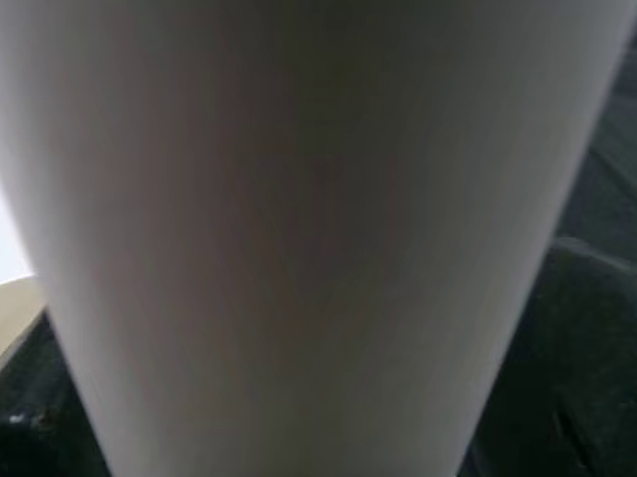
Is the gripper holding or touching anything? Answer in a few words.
Can't tell; no fingers visible
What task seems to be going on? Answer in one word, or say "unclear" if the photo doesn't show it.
Unclear
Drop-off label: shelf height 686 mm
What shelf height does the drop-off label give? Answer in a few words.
686 mm
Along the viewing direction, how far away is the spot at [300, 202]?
4.8 cm
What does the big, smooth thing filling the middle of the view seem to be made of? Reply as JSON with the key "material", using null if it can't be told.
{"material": null}
